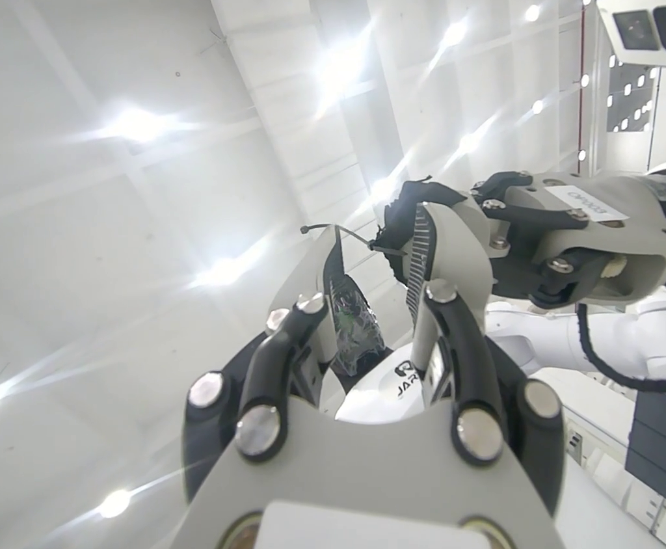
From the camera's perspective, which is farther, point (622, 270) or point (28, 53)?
point (28, 53)

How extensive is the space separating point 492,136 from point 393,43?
287.3 cm

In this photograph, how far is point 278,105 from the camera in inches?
156.76

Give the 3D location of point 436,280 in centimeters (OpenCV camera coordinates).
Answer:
(3.5, 0.1, 9.4)

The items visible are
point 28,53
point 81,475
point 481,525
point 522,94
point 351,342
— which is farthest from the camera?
point 522,94

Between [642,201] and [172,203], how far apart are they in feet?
14.889

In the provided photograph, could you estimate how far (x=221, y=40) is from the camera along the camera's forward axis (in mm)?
3472

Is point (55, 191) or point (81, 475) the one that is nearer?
point (55, 191)

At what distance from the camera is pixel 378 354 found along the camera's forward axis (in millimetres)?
647

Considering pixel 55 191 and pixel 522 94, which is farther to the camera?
pixel 522 94

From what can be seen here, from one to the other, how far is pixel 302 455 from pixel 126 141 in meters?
4.541

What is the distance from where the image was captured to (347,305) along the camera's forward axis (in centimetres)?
67.8

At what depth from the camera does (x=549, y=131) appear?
5.905m

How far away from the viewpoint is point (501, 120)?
5300 millimetres

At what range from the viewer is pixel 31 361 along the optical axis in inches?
146.63

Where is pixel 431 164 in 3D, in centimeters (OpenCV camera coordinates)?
(192.8, -214.2, 515.1)

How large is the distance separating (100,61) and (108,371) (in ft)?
11.688

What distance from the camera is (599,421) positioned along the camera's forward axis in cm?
438.4

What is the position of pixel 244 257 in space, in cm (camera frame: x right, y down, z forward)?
(-129.0, -30.5, 459.0)

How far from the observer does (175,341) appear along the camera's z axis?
4.396 metres

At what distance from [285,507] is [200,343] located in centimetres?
491.9

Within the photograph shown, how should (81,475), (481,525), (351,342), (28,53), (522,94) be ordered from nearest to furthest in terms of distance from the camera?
(481,525), (351,342), (28,53), (81,475), (522,94)

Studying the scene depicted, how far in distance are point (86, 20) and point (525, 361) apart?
4834 millimetres
